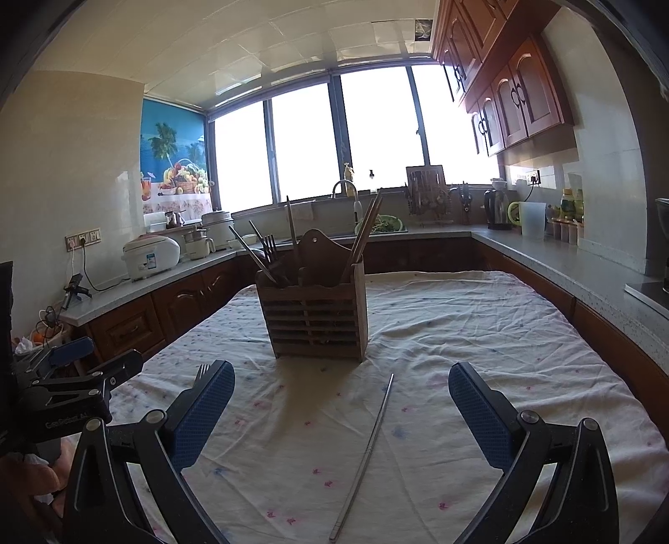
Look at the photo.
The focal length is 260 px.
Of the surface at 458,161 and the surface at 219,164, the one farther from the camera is the surface at 219,164.
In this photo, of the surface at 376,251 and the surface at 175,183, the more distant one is the surface at 175,183.
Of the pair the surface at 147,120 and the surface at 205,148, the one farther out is the surface at 205,148.
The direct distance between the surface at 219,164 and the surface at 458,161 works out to 7.3 feet.
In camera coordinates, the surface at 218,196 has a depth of 7.4 feet.
